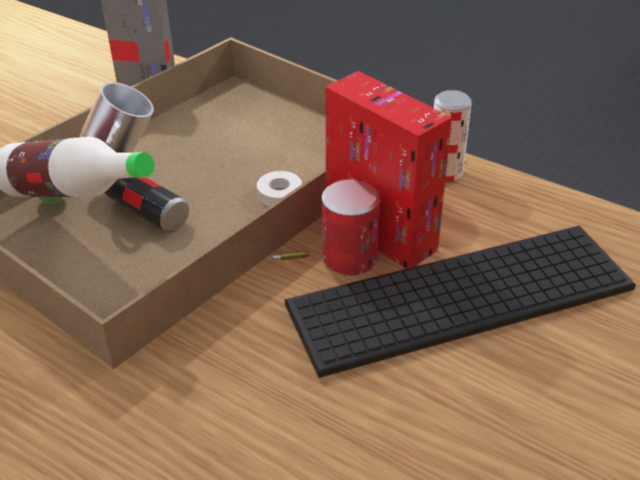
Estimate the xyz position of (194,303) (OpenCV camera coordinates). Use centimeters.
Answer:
(-15.9, 8.1, 105.0)

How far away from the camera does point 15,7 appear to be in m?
1.772

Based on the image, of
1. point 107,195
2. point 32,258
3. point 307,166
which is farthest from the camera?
point 307,166

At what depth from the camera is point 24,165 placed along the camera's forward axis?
1.091m

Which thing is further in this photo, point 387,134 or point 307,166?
point 307,166

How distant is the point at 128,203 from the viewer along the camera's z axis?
46.35 inches

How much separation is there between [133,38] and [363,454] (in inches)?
32.62

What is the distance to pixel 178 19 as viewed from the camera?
3836 millimetres

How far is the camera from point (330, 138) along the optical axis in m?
1.106

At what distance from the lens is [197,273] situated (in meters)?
1.029

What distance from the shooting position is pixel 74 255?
44.74 inches

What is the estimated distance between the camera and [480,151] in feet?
9.728

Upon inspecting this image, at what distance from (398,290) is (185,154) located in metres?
0.459

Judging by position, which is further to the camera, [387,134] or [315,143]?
[315,143]

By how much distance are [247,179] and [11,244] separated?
354mm

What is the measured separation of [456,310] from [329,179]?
0.264m

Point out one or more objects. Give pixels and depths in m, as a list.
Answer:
- bottle (67, 168): 1.025 m
- box (390, 160): 1.032 m

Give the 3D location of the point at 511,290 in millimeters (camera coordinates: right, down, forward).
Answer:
(244, 64, 1054)
